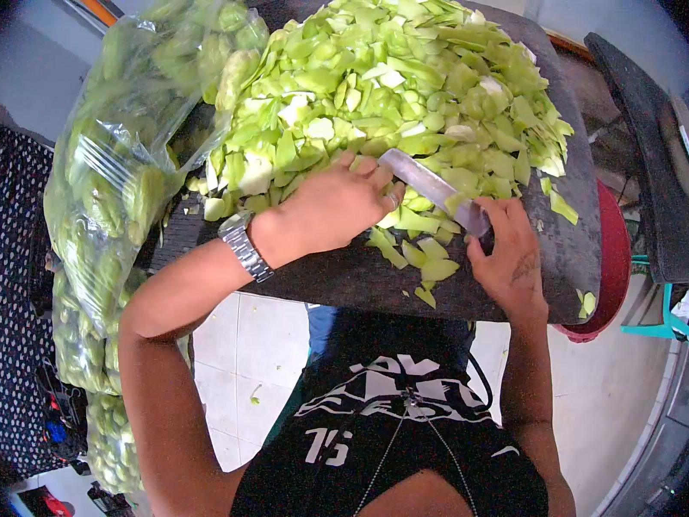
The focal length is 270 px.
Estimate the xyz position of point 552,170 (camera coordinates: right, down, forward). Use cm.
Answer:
(33.7, -14.1, 31.3)

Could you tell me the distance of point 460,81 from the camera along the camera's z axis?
12.24 inches

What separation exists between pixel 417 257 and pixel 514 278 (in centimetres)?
13.7

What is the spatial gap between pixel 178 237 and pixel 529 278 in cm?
53.9

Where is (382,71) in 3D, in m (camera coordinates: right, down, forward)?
(0.057, -0.272, 0.315)

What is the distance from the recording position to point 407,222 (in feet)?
1.18

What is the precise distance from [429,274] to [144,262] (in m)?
0.50

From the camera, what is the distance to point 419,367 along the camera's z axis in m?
0.38

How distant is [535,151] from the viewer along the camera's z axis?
0.32 meters

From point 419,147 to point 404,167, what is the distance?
0.04m

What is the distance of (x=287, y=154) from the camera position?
36.6 centimetres

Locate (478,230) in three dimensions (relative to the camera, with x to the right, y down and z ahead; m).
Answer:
(0.188, -0.038, 0.337)

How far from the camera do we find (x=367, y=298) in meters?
0.37

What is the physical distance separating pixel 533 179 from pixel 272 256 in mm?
401

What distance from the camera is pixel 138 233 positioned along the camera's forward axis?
322 mm

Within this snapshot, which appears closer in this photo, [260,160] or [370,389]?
[370,389]

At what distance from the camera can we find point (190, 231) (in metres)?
0.41

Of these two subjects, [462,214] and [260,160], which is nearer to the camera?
[462,214]

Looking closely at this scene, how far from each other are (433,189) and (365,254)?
131mm

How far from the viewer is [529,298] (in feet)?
0.80
